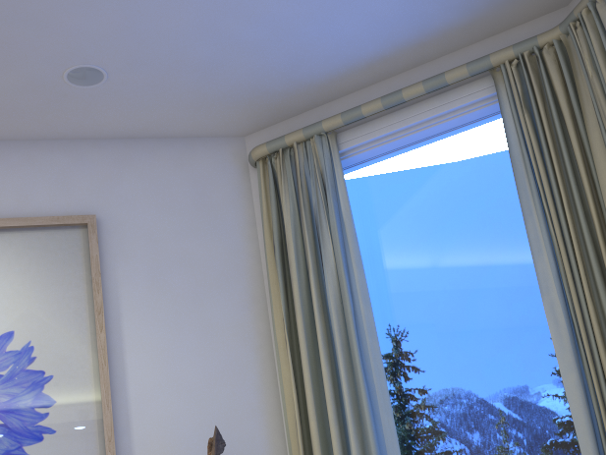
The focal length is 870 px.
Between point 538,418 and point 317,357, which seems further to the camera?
point 317,357

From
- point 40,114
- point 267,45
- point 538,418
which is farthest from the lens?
point 40,114

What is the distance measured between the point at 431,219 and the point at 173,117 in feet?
3.20

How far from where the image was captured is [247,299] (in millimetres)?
3083

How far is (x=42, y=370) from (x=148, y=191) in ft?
2.46

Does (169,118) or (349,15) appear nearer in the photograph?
(349,15)

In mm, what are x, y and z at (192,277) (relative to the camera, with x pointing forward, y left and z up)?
(3064, 389, -177)

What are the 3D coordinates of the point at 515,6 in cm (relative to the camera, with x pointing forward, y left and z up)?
(278, -66, 68)

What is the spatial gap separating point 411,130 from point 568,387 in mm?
1026

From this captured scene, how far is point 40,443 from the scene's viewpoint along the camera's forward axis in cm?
272

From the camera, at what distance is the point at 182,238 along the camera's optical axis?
311 centimetres

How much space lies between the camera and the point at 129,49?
2688mm

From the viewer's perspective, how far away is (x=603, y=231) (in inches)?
101

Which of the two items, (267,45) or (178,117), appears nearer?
(267,45)

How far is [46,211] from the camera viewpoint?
119 inches

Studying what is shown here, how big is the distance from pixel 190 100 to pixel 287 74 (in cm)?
35

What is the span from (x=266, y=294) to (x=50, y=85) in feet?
3.31

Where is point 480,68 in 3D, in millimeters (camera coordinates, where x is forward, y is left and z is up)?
(2831, -563, 501)

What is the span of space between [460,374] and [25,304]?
1.45 meters

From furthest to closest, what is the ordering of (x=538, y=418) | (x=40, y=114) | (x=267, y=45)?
(x=40, y=114) → (x=267, y=45) → (x=538, y=418)

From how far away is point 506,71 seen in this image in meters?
2.81

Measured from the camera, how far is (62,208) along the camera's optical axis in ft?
9.98

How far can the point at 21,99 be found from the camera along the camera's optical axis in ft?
9.38
